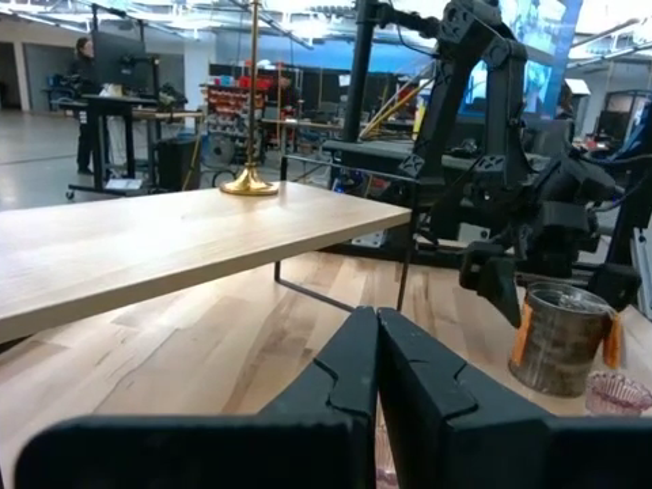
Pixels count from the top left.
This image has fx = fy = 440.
Which is nearer to us in this shot, point (268, 40) or point (288, 328)? Reply in plain English.
Between point (268, 40) and point (288, 328), the one closer to the camera is point (288, 328).
Which is nearer to us in this shot, point (397, 390) or point (438, 322)? Reply in plain English.
Between point (397, 390) and point (438, 322), the one closer to the camera is point (397, 390).
Which is nearer to us in this shot, point (352, 337) or point (197, 61)? Reply in plain English.
Between point (352, 337) and point (197, 61), the one closer to the camera is point (352, 337).
Give me the depth of point (116, 52). Reply in plain English.
Relative to the camera, point (116, 52) sits at a depth of 2958 millimeters.
Can you measure point (438, 322) to point (116, 52)? Reply in plain English.
From point (438, 322) to point (116, 52) it is 3190 millimeters.
